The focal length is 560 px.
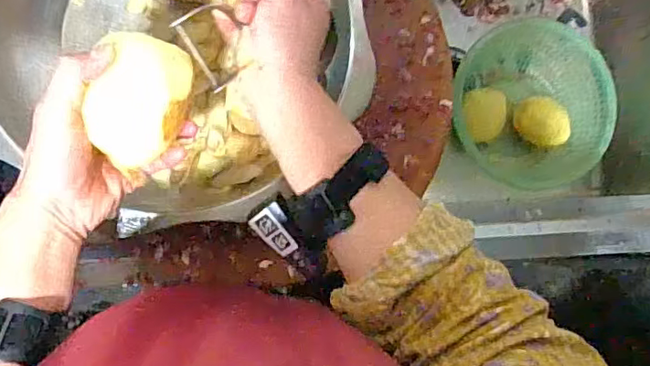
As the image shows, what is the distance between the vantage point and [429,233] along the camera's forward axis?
35.6cm

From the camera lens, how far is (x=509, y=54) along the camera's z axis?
2.975 feet

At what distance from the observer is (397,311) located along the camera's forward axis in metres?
0.36

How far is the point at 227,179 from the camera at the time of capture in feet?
1.79

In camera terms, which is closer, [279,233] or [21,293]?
[21,293]

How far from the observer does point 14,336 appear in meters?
0.34

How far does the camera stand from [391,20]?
1.975 feet

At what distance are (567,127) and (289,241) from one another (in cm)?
61.5

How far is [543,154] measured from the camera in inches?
34.80

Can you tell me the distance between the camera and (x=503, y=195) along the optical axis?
0.95 meters

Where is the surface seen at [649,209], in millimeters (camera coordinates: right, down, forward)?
(482, 41, 820)

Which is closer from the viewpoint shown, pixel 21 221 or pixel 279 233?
pixel 21 221

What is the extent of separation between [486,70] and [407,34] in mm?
363

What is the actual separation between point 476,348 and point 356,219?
112 mm

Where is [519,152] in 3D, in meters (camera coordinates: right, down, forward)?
(0.317, -0.049, 0.908)

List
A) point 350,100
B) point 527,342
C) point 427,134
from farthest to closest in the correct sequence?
point 427,134, point 350,100, point 527,342

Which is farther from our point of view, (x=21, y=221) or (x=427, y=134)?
(x=427, y=134)

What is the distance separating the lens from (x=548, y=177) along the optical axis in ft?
2.98

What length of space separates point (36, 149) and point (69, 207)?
0.139ft

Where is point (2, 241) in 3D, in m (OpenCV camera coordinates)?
(-0.205, 0.037, 0.355)

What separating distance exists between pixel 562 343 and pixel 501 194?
0.63m

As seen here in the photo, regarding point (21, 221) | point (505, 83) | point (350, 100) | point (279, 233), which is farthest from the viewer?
point (505, 83)

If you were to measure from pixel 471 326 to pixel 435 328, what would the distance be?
0.072 ft
